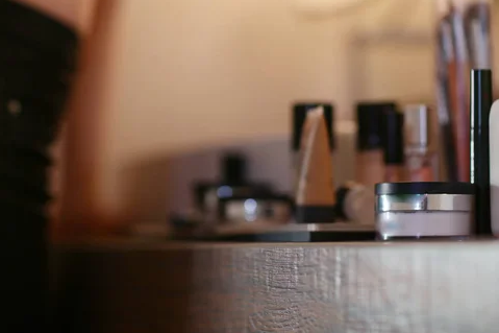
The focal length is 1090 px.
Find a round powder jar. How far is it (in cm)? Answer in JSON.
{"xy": [423, 210], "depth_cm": 79.5}
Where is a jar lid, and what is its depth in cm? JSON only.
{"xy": [424, 203], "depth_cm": 79.5}
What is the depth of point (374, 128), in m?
1.072
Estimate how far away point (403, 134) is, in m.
0.998
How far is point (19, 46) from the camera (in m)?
1.192
